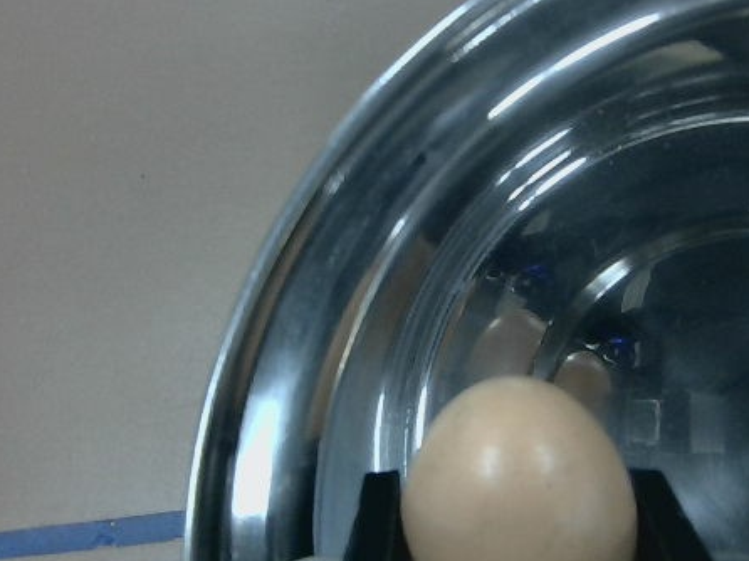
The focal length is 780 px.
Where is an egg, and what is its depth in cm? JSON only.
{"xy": [519, 511], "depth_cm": 12.6}
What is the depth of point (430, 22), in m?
0.27
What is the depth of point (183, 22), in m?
0.28
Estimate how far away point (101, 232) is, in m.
0.28
